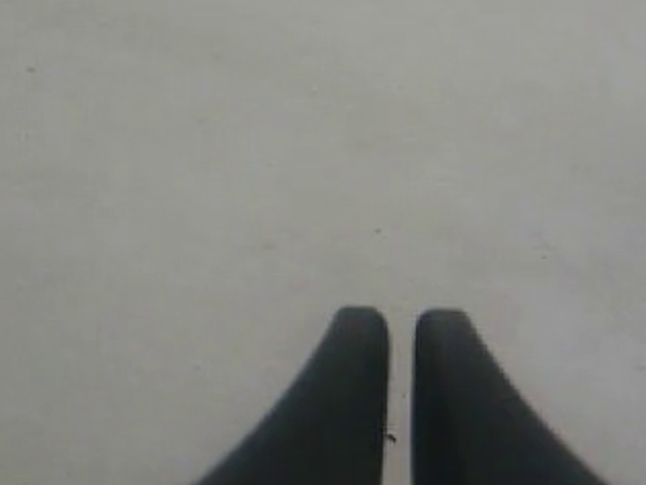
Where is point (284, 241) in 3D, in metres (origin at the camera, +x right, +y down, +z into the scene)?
(-0.013, 0.000, 0.334)

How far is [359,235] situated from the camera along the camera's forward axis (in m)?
0.343

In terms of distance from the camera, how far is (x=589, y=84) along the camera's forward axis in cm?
43.1

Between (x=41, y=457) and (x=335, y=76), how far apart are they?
19.2 cm

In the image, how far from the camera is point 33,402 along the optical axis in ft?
0.920

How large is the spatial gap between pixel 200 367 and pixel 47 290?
0.050m

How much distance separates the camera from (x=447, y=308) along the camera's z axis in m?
0.328

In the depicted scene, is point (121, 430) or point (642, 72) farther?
point (642, 72)

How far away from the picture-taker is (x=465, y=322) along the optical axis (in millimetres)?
325

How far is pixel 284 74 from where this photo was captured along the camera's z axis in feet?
1.291

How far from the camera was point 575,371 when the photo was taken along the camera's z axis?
1.050 feet

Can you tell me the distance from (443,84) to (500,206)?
0.070 m

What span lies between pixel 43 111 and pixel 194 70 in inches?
2.33

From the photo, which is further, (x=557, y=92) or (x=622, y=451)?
(x=557, y=92)

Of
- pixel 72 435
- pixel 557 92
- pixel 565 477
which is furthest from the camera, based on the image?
pixel 557 92

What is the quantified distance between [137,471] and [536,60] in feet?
0.847

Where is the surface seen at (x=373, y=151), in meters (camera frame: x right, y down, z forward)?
(0.019, -0.034, 0.373)

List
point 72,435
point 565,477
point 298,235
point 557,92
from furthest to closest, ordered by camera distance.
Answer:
point 557,92 → point 298,235 → point 72,435 → point 565,477

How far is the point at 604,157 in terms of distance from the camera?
0.396m

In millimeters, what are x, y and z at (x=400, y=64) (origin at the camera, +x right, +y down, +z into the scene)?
(32, -75, 414)

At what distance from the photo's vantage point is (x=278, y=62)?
1.308 feet

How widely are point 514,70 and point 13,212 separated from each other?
21.7 cm
